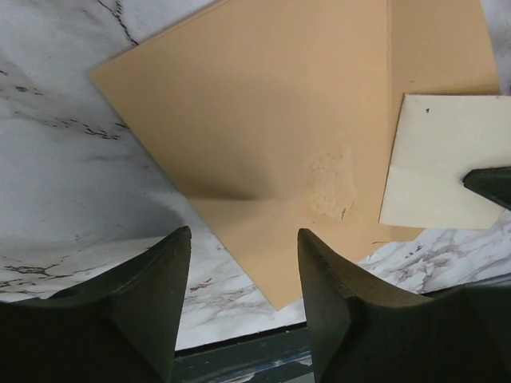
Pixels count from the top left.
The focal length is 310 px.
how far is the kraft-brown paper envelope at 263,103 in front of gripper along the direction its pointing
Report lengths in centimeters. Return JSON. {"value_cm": 3.0}
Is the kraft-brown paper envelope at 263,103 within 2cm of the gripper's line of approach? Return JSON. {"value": false}
